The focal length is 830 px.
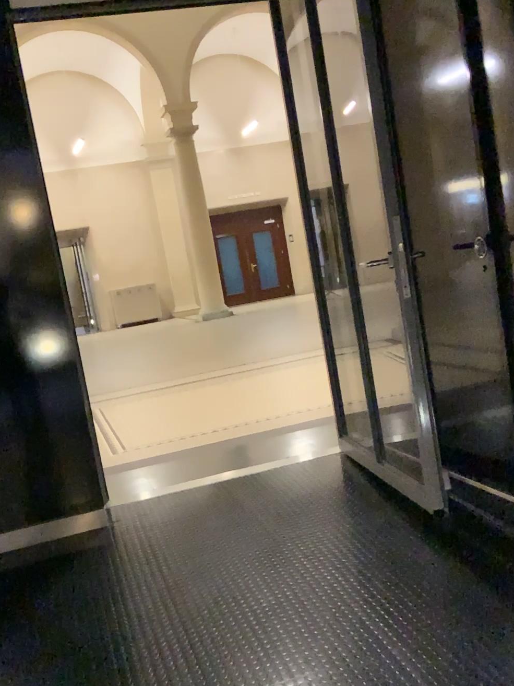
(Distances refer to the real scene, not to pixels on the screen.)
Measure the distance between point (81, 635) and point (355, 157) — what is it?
2.60 meters

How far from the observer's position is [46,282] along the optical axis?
12.9 ft

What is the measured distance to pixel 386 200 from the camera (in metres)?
3.27

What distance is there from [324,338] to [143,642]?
2.25m

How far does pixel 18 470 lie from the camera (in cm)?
395

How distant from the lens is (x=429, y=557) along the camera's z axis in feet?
10.4

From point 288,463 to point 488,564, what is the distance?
5.79ft

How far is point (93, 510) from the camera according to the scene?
398cm

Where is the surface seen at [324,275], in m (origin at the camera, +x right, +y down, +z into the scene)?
(0.36, -0.36, 4.47)

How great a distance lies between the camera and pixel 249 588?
312 cm

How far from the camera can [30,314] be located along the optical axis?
390 centimetres

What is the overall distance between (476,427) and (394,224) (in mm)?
876

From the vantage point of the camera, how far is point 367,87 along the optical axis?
3200 mm

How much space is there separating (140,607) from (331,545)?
82 cm

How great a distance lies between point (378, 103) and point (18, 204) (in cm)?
172

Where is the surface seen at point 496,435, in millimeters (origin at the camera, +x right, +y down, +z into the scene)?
(945, 366, 3288)

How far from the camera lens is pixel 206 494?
4286mm

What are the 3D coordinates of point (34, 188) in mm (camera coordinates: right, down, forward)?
(-1037, -717, 3889)
